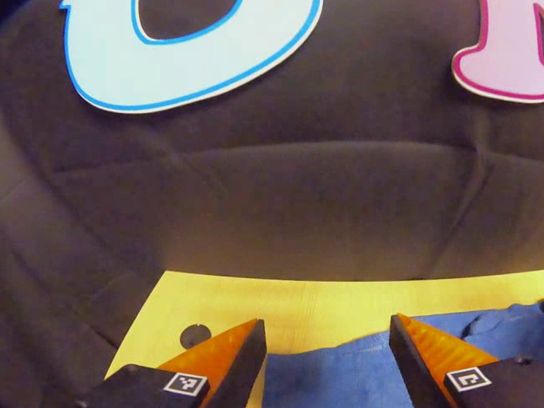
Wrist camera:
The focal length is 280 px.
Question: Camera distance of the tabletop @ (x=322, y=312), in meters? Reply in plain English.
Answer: Relative to the camera, the tabletop @ (x=322, y=312) sits at a depth of 0.345 meters.

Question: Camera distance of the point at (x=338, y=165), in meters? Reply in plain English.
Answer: Relative to the camera, the point at (x=338, y=165) sits at a depth of 0.241 meters.

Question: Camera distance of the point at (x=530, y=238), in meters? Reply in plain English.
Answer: Relative to the camera, the point at (x=530, y=238) sits at a depth of 0.233 meters.

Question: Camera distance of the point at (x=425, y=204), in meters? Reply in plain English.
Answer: Relative to the camera, the point at (x=425, y=204) sits at a depth of 0.245 meters.

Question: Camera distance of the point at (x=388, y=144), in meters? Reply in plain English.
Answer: Relative to the camera, the point at (x=388, y=144) sits at a depth of 0.215 meters.

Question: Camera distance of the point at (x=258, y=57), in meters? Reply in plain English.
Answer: Relative to the camera, the point at (x=258, y=57) sits at a depth of 0.184 meters.

